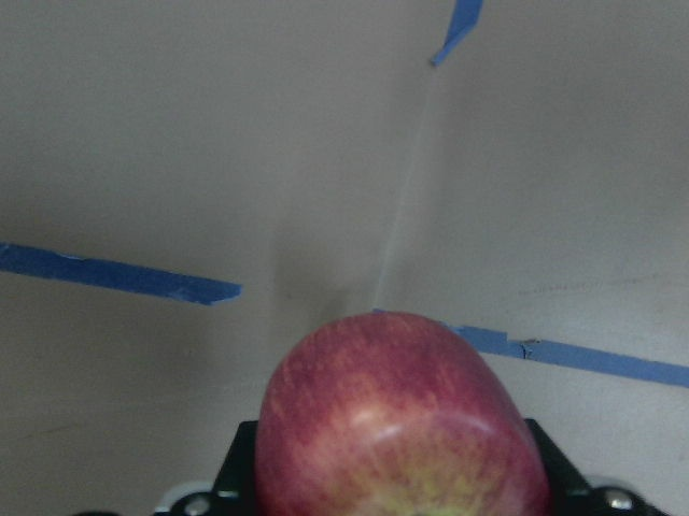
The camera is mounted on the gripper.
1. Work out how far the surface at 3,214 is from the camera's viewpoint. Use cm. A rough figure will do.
17 cm
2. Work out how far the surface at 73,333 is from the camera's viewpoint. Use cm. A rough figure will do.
18 cm
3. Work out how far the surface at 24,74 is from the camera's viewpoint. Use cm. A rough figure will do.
16 cm
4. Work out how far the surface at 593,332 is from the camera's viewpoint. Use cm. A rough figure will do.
21 cm
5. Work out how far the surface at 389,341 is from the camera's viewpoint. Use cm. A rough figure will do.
16 cm
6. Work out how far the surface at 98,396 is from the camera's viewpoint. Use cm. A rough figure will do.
18 cm
